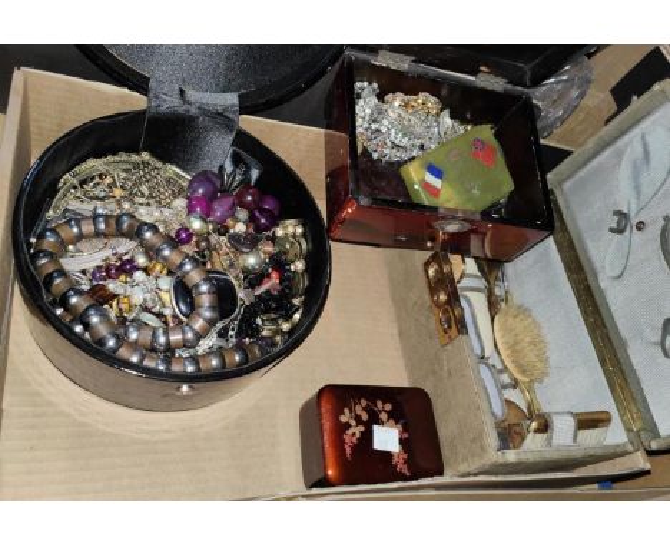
Relative to the camera, the wooden lacquer box seen at x=368, y=436 sits at a depth of 86.7 cm.
Width-wise, the wooden lacquer box seen at x=368, y=436 comes in at 10.7 cm.
